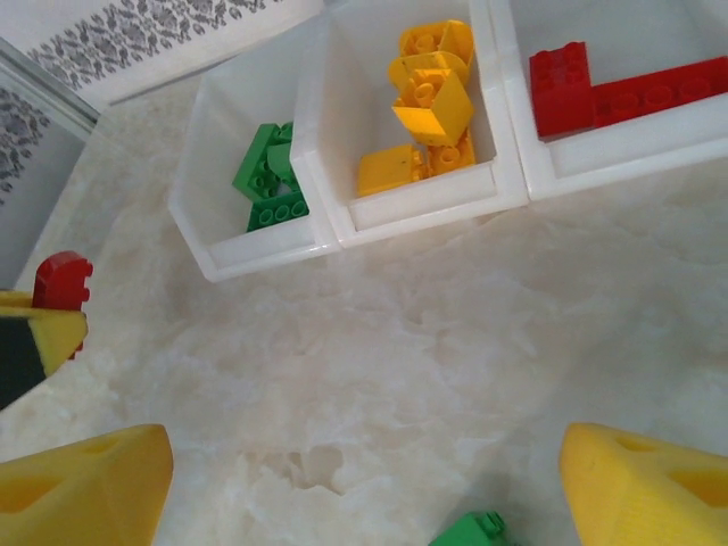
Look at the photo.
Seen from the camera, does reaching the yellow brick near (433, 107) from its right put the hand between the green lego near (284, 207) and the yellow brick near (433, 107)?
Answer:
no
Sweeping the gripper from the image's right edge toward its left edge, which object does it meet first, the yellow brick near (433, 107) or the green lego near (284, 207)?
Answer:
the yellow brick
